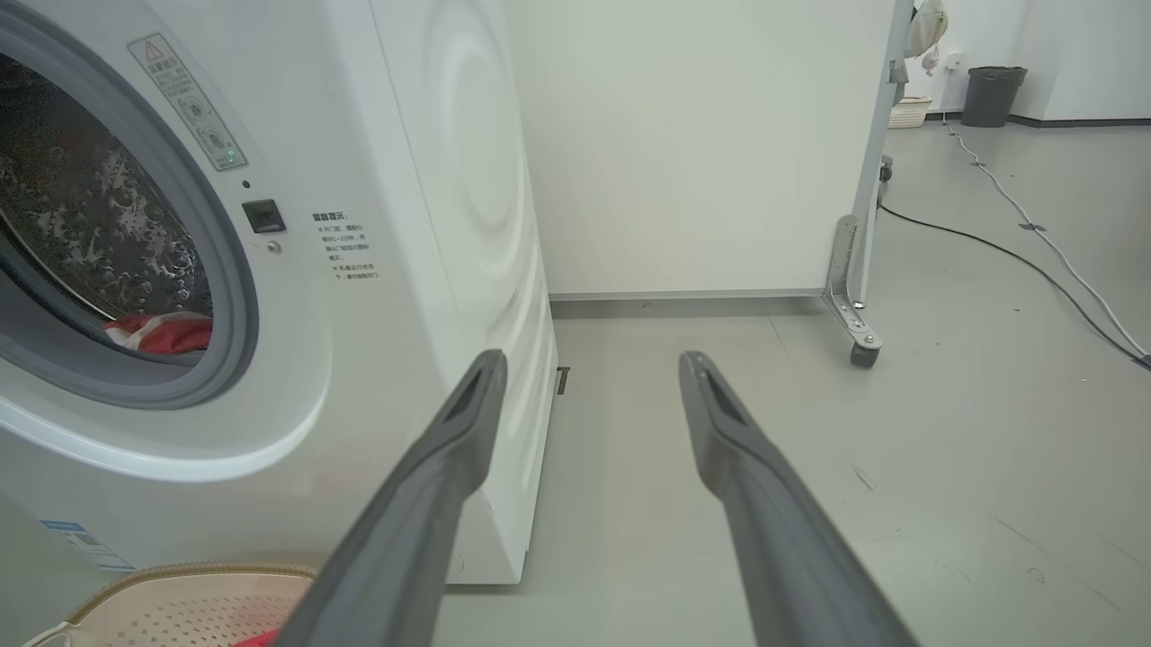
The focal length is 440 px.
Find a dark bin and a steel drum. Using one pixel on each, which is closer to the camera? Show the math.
Dark bin: pixel (994, 93), depth ~ 215.7 cm
Steel drum: pixel (108, 216), depth ~ 53.0 cm
Comparison: 53.0 < 215.7
Closer: steel drum
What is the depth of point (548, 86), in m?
0.72
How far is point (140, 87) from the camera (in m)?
0.24
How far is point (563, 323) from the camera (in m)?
0.99
